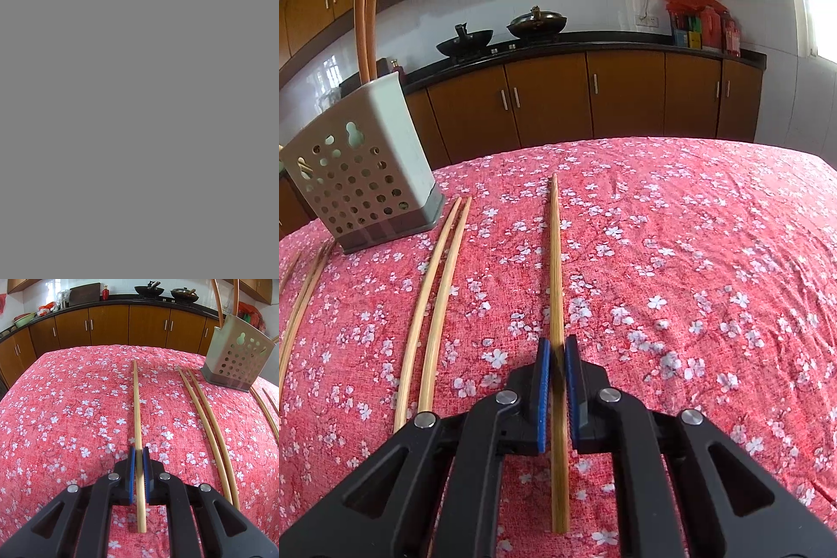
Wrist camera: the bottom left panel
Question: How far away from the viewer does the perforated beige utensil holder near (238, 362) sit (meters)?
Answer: From where the picture was taken, the perforated beige utensil holder near (238, 362) is about 0.181 m away.

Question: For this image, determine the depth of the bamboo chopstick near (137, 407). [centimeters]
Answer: The camera sees the bamboo chopstick near (137, 407) at a depth of 16.5 cm.

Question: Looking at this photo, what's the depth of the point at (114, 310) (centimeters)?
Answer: Measured from the camera, the point at (114, 310) is 88.4 cm away.

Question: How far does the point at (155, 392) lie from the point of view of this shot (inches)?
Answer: The camera sees the point at (155, 392) at a depth of 7.6 in.

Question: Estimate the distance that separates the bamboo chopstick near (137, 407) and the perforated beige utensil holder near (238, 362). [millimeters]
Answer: Straight-line distance, the bamboo chopstick near (137, 407) to the perforated beige utensil holder near (238, 362): 210 mm.

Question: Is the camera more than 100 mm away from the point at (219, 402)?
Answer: yep

